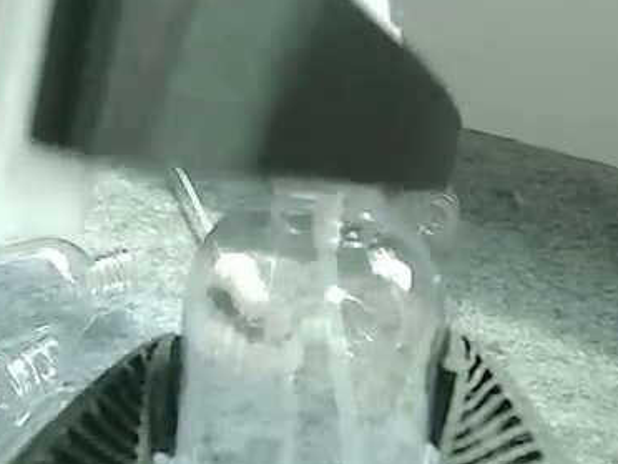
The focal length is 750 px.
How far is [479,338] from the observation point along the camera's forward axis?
313 millimetres

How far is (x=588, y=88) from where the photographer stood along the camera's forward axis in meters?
0.430

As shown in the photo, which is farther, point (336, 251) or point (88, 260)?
point (88, 260)

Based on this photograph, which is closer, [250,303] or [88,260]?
[250,303]

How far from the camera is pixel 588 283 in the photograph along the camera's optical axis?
0.349 meters

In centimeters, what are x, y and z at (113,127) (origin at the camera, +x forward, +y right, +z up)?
(6.9, -1.8, 1.0)

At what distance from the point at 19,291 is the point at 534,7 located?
31.1 centimetres

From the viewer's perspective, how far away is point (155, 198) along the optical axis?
15.20 inches

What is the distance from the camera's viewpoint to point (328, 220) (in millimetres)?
114

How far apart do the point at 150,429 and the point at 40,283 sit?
0.235m

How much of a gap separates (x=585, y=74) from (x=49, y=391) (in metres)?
0.330

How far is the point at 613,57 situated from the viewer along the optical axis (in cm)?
41.5

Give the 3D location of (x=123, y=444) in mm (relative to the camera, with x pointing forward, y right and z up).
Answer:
(101, -25, -28)

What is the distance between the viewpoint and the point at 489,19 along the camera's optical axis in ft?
1.433

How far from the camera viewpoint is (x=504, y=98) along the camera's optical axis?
456 mm

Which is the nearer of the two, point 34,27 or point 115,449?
point 34,27

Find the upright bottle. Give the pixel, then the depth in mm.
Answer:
(304, 291), 111 mm
